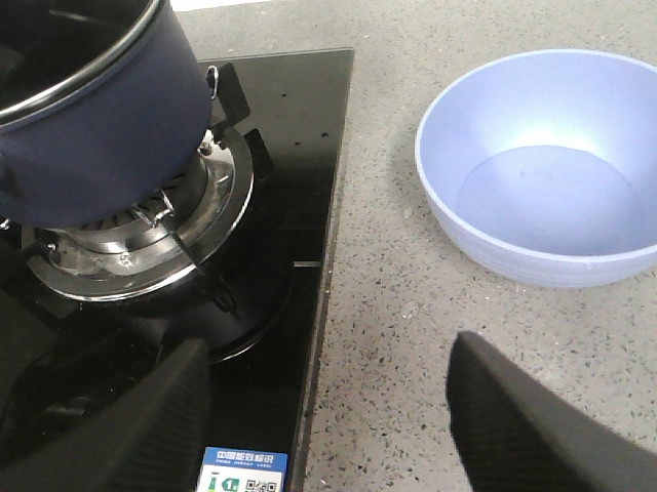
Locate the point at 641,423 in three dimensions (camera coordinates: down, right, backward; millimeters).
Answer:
(91, 148, -243)

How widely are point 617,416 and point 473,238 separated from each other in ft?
0.369

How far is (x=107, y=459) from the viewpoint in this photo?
0.224 ft

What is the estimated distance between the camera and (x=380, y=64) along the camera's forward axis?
44.4cm

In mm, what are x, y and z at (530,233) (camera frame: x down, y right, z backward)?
(-1, 120, -306)

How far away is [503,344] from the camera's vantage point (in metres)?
0.278

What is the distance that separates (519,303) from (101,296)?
262mm

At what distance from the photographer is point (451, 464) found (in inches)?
9.77

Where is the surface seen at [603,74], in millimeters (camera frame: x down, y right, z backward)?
(-93, 156, -293)

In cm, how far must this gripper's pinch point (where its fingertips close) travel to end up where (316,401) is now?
17.3

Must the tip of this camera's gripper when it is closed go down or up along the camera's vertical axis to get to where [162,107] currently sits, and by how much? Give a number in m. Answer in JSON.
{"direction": "up", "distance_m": 0.102}

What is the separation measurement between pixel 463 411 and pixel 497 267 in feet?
0.520

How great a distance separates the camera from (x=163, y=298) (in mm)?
331

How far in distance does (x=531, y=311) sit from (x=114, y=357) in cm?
25.0

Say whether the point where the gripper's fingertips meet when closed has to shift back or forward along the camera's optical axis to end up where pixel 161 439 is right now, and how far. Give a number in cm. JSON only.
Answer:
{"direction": "back", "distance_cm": 3.4}

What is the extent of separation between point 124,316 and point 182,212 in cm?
7.7

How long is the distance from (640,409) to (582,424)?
0.695ft

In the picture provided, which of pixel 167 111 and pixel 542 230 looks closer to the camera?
pixel 167 111

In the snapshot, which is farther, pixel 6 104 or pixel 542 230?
pixel 542 230

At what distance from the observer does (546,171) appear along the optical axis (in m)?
0.327

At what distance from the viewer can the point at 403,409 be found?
26.8 cm

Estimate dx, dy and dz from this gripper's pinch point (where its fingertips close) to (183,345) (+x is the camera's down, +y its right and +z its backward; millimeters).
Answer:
(-9, -32, 13)

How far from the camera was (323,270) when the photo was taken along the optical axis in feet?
1.076

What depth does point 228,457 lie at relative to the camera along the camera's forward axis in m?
0.263

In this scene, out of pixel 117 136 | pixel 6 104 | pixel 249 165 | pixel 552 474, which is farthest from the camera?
pixel 249 165

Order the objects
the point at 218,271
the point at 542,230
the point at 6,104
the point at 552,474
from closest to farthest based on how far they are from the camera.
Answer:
the point at 552,474 < the point at 6,104 < the point at 542,230 < the point at 218,271

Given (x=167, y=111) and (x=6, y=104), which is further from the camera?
(x=167, y=111)
